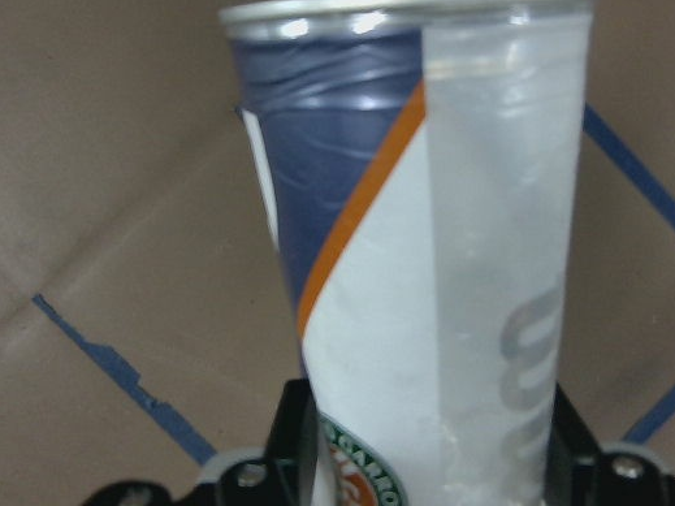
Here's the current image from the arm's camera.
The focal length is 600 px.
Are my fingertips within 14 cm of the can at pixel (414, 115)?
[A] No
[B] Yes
[B] Yes
